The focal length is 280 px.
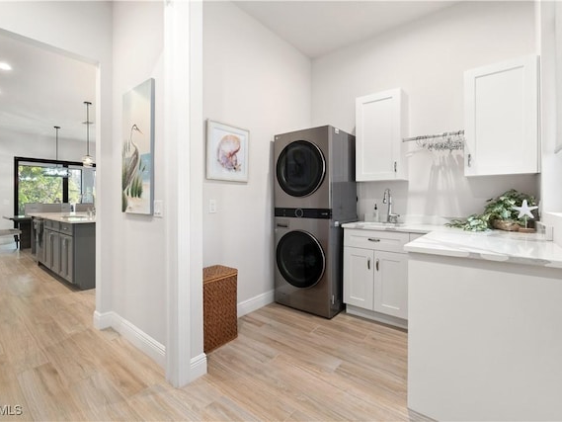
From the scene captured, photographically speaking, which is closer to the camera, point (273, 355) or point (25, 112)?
point (273, 355)

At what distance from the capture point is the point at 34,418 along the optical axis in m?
1.38

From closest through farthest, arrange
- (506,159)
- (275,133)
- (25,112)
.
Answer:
(506,159) → (275,133) → (25,112)

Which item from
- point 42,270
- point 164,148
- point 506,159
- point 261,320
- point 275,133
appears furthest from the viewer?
point 42,270

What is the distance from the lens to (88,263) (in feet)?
11.3

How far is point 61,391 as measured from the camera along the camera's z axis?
158cm

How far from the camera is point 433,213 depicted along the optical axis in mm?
2850

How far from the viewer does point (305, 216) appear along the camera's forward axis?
2.79 meters

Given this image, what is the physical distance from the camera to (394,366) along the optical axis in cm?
194

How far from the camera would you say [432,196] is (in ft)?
9.37

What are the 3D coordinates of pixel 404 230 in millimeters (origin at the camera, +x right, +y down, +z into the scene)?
(1046, 169, 2448)

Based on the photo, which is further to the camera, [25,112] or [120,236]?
[25,112]

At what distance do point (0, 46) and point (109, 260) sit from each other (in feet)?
9.54

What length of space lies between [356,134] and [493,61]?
128cm

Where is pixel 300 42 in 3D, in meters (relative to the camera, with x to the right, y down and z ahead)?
(0.22, -1.97, 3.31)

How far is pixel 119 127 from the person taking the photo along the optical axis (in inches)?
91.8

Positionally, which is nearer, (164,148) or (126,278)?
(164,148)

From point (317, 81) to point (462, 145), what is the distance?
188 cm

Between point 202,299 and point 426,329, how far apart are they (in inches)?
53.3

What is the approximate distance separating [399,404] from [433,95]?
106 inches

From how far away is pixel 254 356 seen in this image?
202 cm

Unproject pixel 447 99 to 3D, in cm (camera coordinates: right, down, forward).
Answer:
(159, -107, 277)

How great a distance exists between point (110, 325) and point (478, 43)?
4158 millimetres
